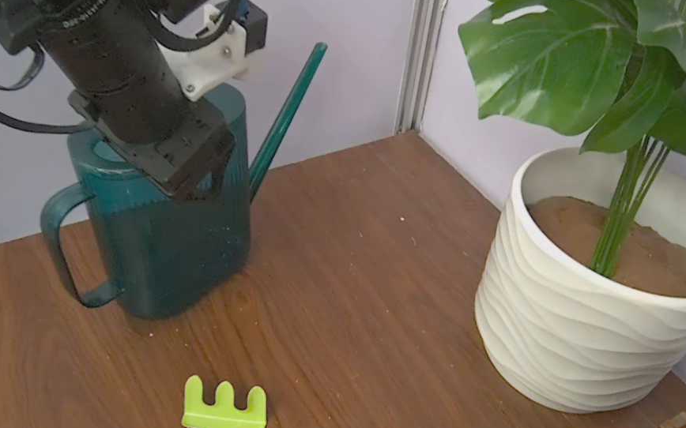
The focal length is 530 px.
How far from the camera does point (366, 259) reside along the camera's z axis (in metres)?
0.634

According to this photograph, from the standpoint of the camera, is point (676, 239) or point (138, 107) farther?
point (676, 239)

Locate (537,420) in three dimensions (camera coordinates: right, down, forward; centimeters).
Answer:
(18.6, 18.6, 48.5)

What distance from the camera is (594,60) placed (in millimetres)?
300

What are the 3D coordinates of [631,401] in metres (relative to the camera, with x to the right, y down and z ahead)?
(0.269, 0.164, 0.472)

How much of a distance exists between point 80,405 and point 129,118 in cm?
25.2

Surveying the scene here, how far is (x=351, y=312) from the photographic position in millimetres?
570

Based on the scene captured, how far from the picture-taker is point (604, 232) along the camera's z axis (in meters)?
0.472

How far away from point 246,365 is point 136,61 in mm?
277

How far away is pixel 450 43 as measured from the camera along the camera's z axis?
2.602ft

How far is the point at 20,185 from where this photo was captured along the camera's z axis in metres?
0.630

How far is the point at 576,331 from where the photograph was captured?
0.439 meters

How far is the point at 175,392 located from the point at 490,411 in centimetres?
29.9

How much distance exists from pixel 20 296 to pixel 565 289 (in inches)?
20.68

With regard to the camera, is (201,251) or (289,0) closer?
(201,251)

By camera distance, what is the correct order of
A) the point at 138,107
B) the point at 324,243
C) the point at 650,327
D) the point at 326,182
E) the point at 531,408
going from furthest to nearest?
the point at 326,182
the point at 324,243
the point at 531,408
the point at 650,327
the point at 138,107

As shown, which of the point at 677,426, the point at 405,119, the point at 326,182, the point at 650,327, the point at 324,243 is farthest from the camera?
the point at 405,119

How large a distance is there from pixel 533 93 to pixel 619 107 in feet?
0.154

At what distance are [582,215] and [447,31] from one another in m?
0.368

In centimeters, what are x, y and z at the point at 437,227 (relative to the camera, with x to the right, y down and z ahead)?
(12.3, 2.1, 68.7)

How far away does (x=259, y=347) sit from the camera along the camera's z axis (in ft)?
1.713

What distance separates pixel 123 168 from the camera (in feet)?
1.447

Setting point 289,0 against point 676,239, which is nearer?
point 676,239
